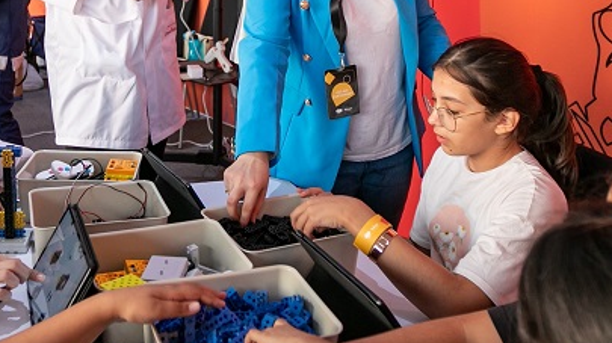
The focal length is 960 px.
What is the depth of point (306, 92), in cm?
223.6
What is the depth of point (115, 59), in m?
2.78
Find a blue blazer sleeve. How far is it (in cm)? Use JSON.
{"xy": [265, 49], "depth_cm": 219.6}
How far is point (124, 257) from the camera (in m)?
1.70
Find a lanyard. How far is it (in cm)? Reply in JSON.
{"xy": [339, 12], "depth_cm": 224.5}
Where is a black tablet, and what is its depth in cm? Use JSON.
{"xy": [62, 268], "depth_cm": 159.9}
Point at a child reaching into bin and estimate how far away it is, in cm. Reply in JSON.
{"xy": [472, 183], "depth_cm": 192.6}
